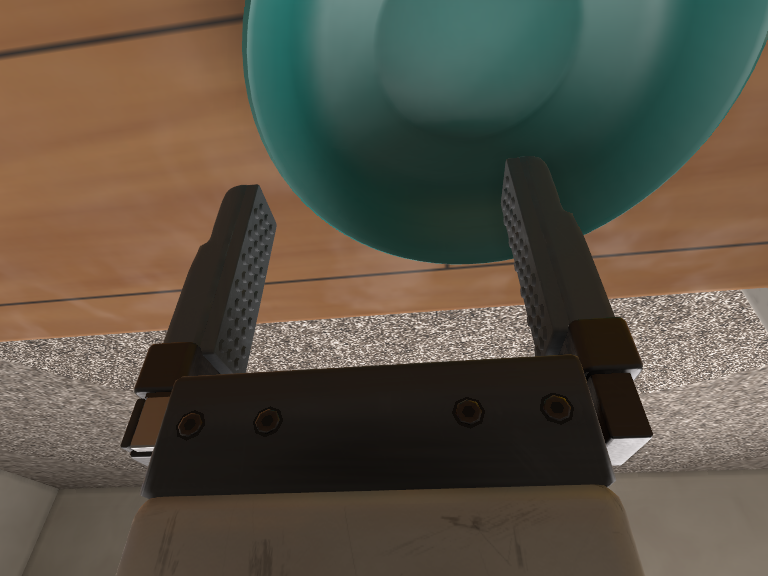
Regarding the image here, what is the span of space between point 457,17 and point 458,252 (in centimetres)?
8.3

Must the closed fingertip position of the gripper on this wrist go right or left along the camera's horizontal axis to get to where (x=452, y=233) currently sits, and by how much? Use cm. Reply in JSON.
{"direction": "right", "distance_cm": 2.9}

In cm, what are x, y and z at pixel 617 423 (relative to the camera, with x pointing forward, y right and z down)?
(7.2, 3.9, 2.3)

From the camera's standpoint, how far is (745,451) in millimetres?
3035

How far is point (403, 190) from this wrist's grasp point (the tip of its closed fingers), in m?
0.057

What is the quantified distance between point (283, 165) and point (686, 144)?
5.09 inches

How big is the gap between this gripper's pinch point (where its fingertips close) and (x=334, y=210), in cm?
4.0

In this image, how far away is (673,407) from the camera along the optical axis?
2.426m

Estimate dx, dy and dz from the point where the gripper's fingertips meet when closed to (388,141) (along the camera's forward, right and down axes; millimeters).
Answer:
(44, 2, -30)

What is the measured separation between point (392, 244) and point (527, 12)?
90mm

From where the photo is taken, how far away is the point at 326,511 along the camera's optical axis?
59mm

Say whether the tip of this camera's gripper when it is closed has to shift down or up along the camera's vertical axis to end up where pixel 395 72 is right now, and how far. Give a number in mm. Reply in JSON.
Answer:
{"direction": "up", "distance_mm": 49}

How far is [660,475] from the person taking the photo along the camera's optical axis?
11.281ft

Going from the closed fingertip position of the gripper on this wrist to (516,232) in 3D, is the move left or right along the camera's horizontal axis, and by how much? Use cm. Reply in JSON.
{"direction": "right", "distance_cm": 3.4}

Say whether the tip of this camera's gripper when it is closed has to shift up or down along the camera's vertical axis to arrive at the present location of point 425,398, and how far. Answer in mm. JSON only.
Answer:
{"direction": "down", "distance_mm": 45}

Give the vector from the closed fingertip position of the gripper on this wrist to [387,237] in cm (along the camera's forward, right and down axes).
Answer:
(4.8, 0.2, 0.7)

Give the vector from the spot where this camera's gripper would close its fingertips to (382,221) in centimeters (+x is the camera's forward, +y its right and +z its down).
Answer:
(4.8, 0.0, 0.1)

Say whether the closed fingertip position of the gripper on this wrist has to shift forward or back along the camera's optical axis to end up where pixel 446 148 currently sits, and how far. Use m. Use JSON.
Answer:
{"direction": "forward", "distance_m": 0.050}

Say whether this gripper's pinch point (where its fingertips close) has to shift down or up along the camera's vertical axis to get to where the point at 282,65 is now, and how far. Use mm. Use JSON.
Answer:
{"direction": "up", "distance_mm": 39}

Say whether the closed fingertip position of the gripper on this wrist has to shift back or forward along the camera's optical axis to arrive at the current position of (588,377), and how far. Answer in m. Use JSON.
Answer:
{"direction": "back", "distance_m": 0.049}
